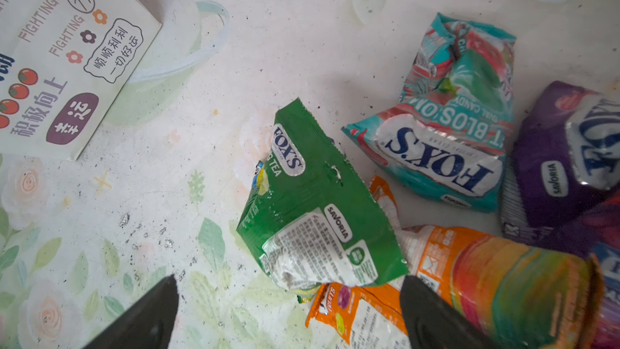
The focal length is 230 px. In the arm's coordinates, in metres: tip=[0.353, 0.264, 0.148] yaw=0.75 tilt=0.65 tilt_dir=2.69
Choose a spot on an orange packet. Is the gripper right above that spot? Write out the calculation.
Orange packet: at (503, 268)
Spot straight below the gripper: (305, 261)
Error right in the picture ≈ 0.106 m
Error up in the picture ≈ -0.003 m
Picture right, in the arm's axes = (cos(yaw), sin(yaw)) = (cos(0.75), sin(0.75)) = (0.732, 0.682)
Picture up, in the arm's axes = (-sin(yaw), cos(yaw)) = (-0.682, 0.732)
Move = error right * picture right + error up * picture up = 0.106 * (0.732, 0.682) + (-0.003) * (-0.682, 0.732) = (0.080, 0.070) m
Target = tip + move = (0.353, 0.264) + (0.080, 0.070) = (0.433, 0.334) m
Distance to move = sqrt(0.080^2 + 0.070^2) = 0.106 m
Lined up (within 0.02 m)? 0.106 >= 0.02, so no
